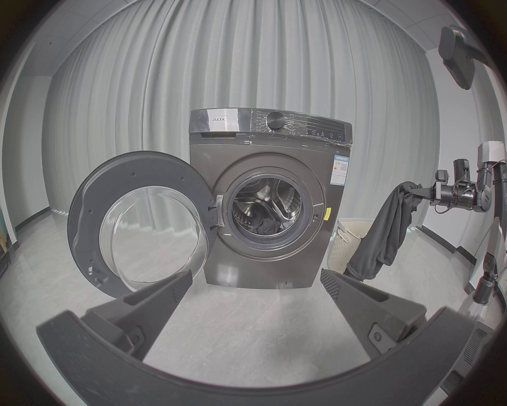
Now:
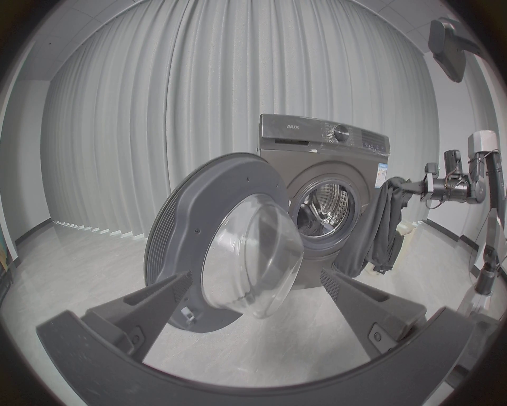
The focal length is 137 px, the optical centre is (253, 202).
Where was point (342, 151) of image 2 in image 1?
[279, 141]
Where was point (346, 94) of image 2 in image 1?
[324, 85]
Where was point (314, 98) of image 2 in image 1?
[288, 91]
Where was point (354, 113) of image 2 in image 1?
[335, 106]
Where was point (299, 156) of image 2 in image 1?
[227, 149]
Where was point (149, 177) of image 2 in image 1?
hidden
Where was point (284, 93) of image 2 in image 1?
[254, 87]
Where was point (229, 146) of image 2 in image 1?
hidden
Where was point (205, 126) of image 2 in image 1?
[176, 123]
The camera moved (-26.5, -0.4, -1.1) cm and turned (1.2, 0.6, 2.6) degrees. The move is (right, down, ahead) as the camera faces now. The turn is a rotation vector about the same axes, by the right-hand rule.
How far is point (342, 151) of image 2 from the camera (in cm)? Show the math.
Same point in image 1: (279, 141)
Lens distortion: too large to triangulate
Estimated depth ~ 44.1 cm
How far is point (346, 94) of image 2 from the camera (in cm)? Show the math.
Same point in image 1: (324, 85)
Lens distortion: too large to triangulate
Estimated depth ~ 78.6 cm
